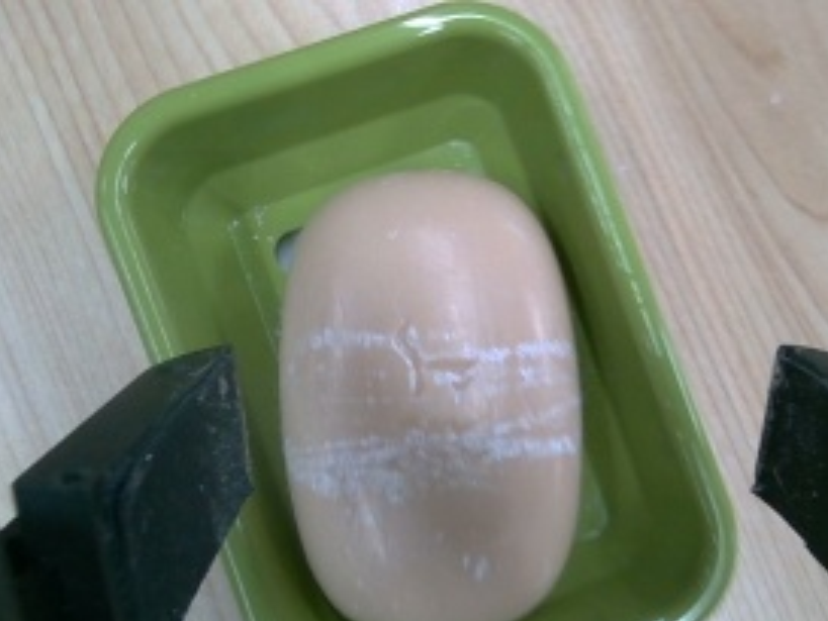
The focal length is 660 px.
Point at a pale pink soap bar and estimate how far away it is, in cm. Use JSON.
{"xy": [432, 401], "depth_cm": 11.2}
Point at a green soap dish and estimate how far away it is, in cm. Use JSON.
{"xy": [156, 168], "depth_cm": 12.4}
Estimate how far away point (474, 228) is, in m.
0.117
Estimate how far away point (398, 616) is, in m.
0.120
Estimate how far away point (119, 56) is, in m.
0.154
